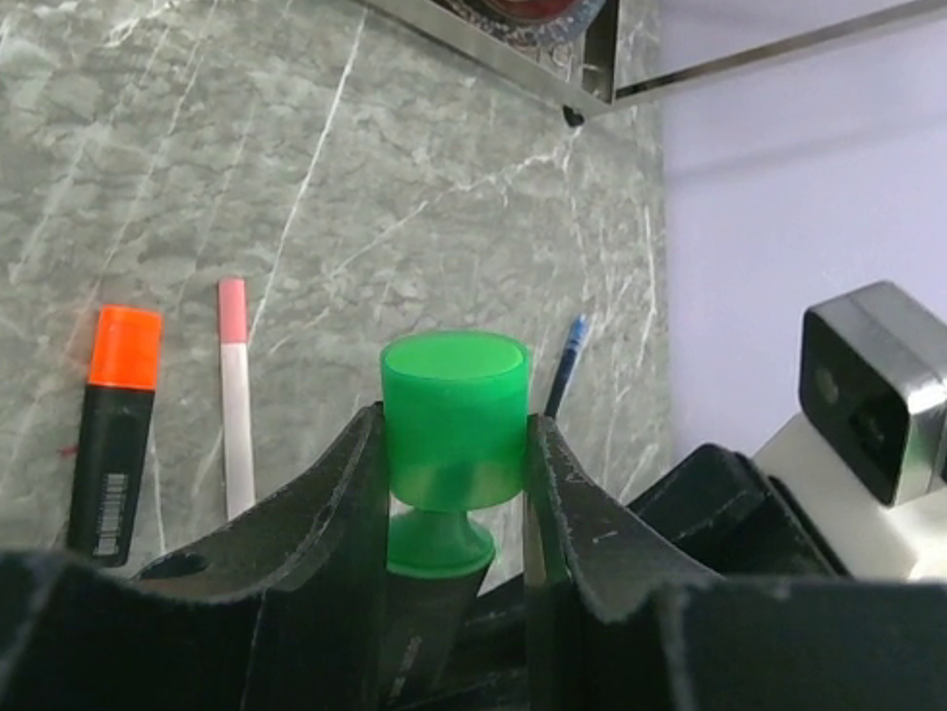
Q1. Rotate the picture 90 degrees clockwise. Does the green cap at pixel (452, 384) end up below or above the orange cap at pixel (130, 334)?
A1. Below

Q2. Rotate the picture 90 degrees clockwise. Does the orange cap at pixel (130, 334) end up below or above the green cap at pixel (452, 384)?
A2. Above

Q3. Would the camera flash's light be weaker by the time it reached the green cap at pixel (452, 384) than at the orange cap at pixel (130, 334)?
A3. No

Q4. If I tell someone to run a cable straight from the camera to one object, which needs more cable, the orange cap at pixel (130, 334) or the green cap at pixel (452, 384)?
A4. The orange cap

